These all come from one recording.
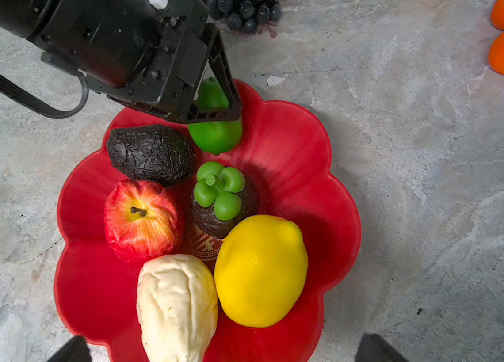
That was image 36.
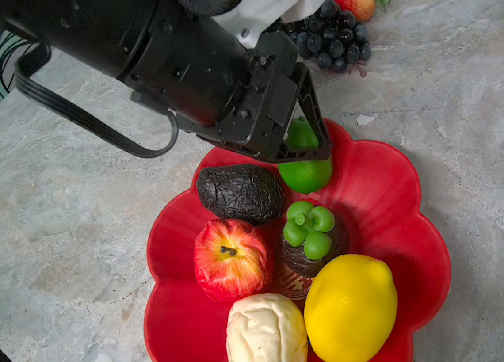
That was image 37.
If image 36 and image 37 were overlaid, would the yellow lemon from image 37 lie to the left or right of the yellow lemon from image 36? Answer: Right.
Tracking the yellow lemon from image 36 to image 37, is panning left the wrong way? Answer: Yes.
